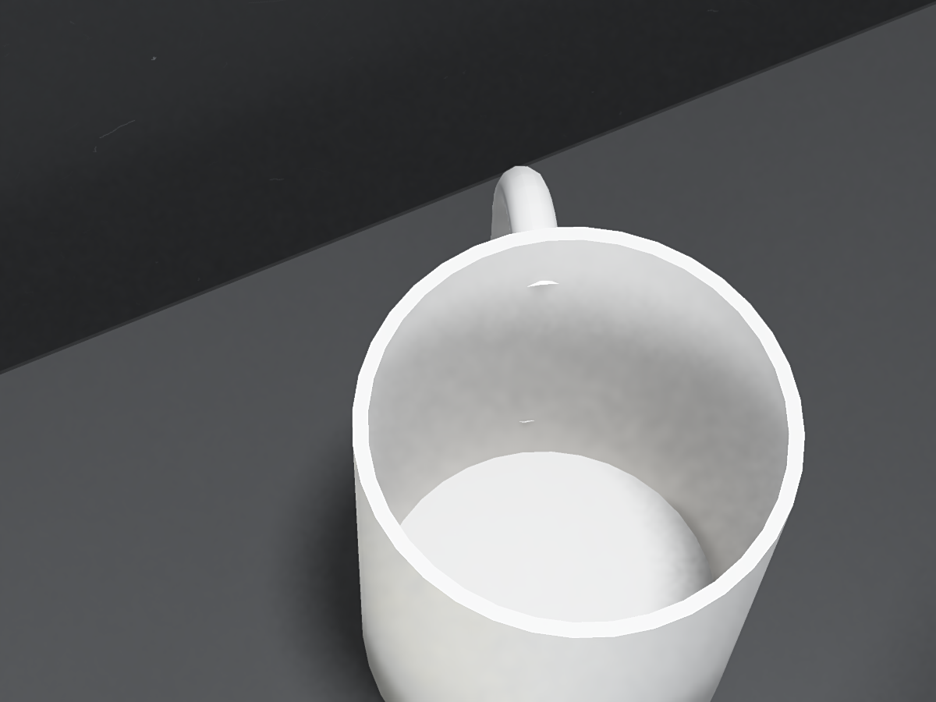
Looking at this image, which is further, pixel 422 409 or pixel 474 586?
pixel 474 586

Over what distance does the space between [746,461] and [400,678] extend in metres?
0.088

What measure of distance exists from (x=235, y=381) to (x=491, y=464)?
0.068m

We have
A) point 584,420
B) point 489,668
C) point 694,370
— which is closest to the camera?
point 489,668

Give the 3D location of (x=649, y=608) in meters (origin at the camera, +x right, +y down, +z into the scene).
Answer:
(0.043, 0.061, 0.507)

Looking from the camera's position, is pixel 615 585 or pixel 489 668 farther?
pixel 615 585

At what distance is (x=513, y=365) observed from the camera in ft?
1.573

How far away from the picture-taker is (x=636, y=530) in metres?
0.516

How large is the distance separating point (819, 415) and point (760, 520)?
9.8 cm

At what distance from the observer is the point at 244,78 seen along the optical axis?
603 millimetres

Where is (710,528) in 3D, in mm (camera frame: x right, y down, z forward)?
(56, 41, 500)

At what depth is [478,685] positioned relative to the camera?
431 millimetres

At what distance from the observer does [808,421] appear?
0.534m

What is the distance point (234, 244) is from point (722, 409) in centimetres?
25.8

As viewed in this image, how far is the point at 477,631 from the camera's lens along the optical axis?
0.404 metres

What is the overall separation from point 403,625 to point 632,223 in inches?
6.41

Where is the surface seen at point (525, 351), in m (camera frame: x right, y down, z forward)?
(0.013, 0.000, 0.474)

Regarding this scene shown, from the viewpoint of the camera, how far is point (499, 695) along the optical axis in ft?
1.417

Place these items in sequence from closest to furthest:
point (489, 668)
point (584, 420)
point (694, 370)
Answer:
point (489, 668) → point (694, 370) → point (584, 420)

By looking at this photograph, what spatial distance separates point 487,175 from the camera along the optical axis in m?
0.715

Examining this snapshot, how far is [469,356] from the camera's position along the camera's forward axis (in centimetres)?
46.6
